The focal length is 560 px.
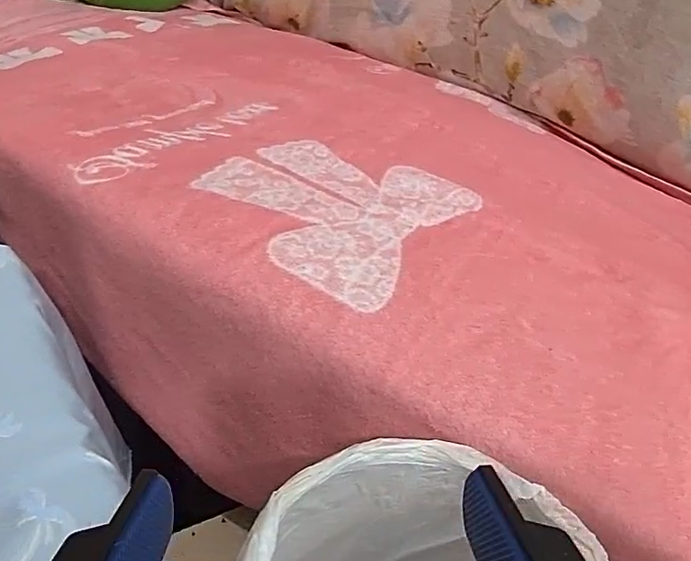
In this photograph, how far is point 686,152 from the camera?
758 mm

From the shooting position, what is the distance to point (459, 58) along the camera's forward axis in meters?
0.908

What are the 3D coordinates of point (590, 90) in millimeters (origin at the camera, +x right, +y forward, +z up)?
(400, 807, 317)

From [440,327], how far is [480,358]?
39 millimetres

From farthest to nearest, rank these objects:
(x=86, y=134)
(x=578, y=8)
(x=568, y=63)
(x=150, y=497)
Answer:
(x=568, y=63) → (x=578, y=8) → (x=86, y=134) → (x=150, y=497)

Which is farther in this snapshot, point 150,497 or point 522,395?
point 522,395

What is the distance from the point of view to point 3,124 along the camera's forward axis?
0.524 m

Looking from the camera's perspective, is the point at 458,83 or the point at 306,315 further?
the point at 458,83

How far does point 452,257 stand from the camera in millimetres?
496

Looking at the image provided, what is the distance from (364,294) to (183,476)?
29.9 cm

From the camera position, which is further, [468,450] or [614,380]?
[614,380]

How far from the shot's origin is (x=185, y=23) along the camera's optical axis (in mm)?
926

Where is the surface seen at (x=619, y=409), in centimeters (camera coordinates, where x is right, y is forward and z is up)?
(21.9, 39.4, -9.7)

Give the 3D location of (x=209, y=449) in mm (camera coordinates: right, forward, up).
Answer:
(-124, 478, -153)

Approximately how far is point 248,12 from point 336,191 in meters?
0.740

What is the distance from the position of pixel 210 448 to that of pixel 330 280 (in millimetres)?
195

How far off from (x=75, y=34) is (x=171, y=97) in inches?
12.78

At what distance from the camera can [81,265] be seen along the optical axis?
0.495 metres

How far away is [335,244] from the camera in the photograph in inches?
18.14

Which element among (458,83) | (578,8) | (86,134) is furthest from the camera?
(458,83)

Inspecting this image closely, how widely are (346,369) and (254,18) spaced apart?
0.944m

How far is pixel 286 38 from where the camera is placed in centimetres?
97.0

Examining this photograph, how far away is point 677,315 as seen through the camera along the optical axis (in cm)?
51.6
